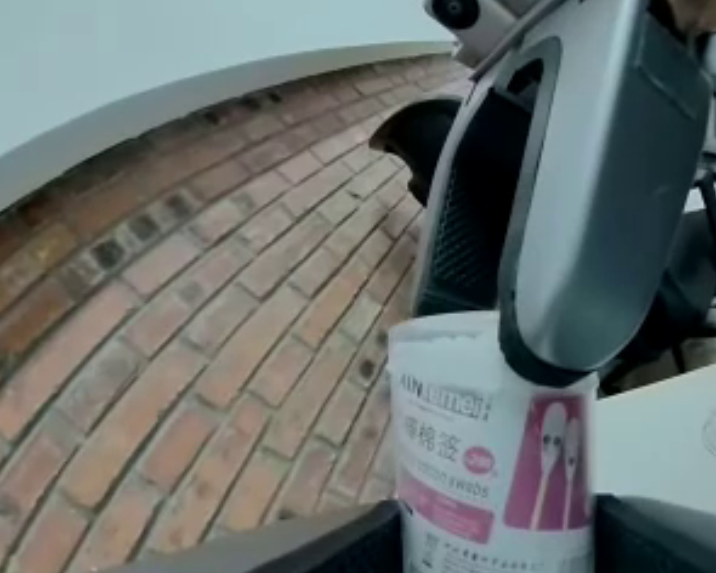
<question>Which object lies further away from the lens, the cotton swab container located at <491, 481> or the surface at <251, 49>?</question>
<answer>the surface at <251, 49></answer>
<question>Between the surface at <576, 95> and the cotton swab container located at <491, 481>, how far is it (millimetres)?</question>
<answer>~80 millimetres</answer>
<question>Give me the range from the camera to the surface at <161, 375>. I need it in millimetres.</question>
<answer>~475 millimetres</answer>
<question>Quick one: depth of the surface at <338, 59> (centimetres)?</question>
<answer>~87 centimetres</answer>
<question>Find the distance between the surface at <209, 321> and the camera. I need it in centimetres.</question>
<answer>~54 centimetres</answer>
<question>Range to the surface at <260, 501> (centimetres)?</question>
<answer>~46 centimetres</answer>
